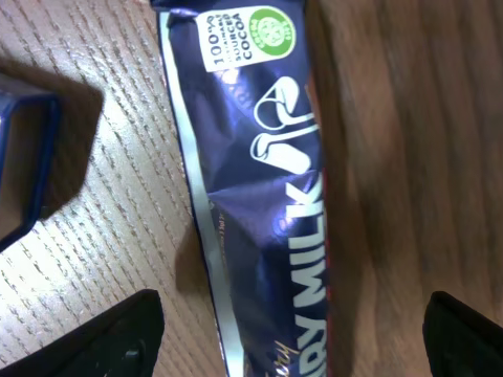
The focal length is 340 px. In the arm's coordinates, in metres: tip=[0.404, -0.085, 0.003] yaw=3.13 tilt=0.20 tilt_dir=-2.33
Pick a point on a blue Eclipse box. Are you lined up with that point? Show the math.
Blue Eclipse box: at (5, 110)
Spot straight below the gripper: (287, 309)
Gap right in the image ≈ -0.058 m
Gap up in the image ≈ 0.054 m
Image right, in the arm's axes = (cos(yaw), sin(yaw)) = (cos(3.13), sin(3.13)) = (-1.000, 0.012)
Image up, in the arm's axes = (-sin(yaw), cos(yaw)) = (-0.012, -1.000)
Move = gap right × image right + gap up × image up = -0.058 × (-1.000, 0.012) + 0.054 × (-0.012, -1.000) = (0.057, -0.055) m
New position = tip + move = (0.404, -0.085) + (0.057, -0.055) = (0.461, -0.140) m
Distance to move = √(0.057² + (-0.055)²) = 0.079 m
Lined up (within 0.02 m)? 0.079 ≥ 0.02, so no
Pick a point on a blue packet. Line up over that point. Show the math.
Blue packet: at (233, 41)
Spot straight below the gripper: (287, 309)
Gap right in the image ≈ -0.012 m
Gap up in the image ≈ 0.068 m
Image right, in the arm's axes = (cos(yaw), sin(yaw)) = (cos(3.13), sin(3.13)) = (-1.000, 0.012)
Image up, in the arm's axes = (-sin(yaw), cos(yaw)) = (-0.012, -1.000)
Move = gap right × image right + gap up × image up = -0.012 × (-1.000, 0.012) + 0.068 × (-0.012, -1.000) = (0.011, -0.068) m
New position = tip + move = (0.404, -0.085) + (0.011, -0.068) = (0.415, -0.153) m
Distance to move = √(0.011² + (-0.068)²) = 0.069 m
Already lined up (within 0.02 m)? 0.069 ≥ 0.02, so no
